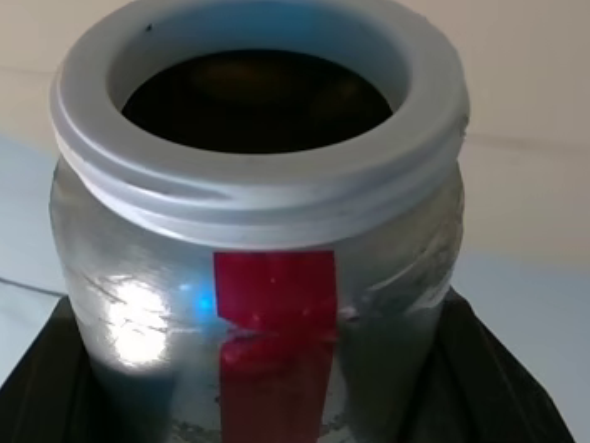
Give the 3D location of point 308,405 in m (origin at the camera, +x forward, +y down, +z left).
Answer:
(0.079, 0.022, -0.002)

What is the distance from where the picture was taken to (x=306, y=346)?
7.3 cm

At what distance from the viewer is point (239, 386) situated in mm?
75

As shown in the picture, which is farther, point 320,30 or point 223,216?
point 320,30

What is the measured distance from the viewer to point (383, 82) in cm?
8.8

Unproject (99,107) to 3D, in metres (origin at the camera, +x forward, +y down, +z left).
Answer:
(0.072, -0.013, 0.022)

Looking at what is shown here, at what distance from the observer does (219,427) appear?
8.0 centimetres

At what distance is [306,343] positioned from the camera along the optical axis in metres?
0.073

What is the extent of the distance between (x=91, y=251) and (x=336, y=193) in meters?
0.029

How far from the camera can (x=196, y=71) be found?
0.306 feet

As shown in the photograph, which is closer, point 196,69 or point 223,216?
point 223,216

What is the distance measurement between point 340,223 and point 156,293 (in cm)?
2.1

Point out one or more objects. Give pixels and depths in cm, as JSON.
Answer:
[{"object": "bottle", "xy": [258, 283], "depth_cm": 6.8}]

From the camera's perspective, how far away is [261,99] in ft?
0.316

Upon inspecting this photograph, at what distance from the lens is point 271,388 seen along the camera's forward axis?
0.248 feet
